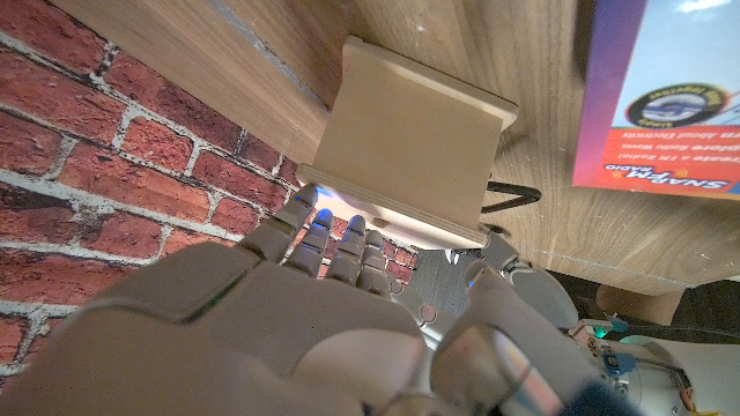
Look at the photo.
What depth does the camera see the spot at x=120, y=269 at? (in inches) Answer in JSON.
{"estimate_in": 15.2}
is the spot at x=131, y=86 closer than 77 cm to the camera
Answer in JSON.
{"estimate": true}
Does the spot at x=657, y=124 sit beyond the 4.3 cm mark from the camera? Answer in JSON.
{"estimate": true}
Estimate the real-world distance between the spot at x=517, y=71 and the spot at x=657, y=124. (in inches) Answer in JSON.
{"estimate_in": 3.8}
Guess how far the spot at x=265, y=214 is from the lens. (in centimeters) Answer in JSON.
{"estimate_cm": 55.5}
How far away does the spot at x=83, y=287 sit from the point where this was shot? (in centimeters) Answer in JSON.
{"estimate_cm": 35.9}
